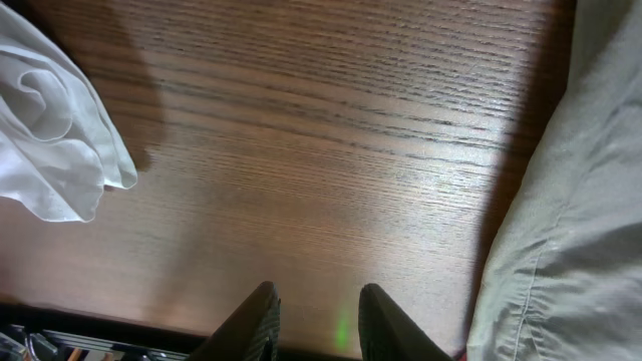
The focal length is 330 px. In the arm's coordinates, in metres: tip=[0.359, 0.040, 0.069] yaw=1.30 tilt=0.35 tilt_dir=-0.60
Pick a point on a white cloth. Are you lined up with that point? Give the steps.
White cloth: at (65, 158)
Going straight down, the gripper lands at: (338, 139)
Offset right in the picture: about -0.128 m
Offset up in the picture: about -0.007 m
Picture right, in the arm's axes = (cos(yaw), sin(yaw)) = (cos(1.30), sin(1.30)) = (0.267, 0.964)
Picture up, in the arm's axes = (-sin(yaw), cos(yaw)) = (-0.964, 0.267)
Move = offset right * picture right + offset up * picture up = -0.128 * (0.267, 0.964) + (-0.007) * (-0.964, 0.267) = (-0.027, -0.125) m
Target = tip + move = (0.359, 0.040) + (-0.027, -0.125) = (0.332, -0.085) m
Distance to move = sqrt((-0.027)^2 + (-0.125)^2) = 0.128 m
Lined up (within 0.02 m)? 0.128 >= 0.02, so no
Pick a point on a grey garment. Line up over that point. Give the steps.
Grey garment: at (558, 311)
Going straight down, the gripper lands at: (338, 139)
Offset right in the picture: about 0.143 m
Offset up in the picture: about -0.107 m
Picture right, in the arm's axes = (cos(yaw), sin(yaw)) = (cos(1.30), sin(1.30)) = (0.267, 0.964)
Picture up, in the arm's axes = (-sin(yaw), cos(yaw)) = (-0.964, 0.267)
Move = offset right * picture right + offset up * picture up = 0.143 * (0.267, 0.964) + (-0.107) * (-0.964, 0.267) = (0.141, 0.109) m
Target = tip + move = (0.359, 0.040) + (0.141, 0.109) = (0.500, 0.149) m
Distance to move = sqrt(0.141^2 + 0.109^2) = 0.178 m
Lined up already (within 0.02 m)? 0.178 >= 0.02, so no
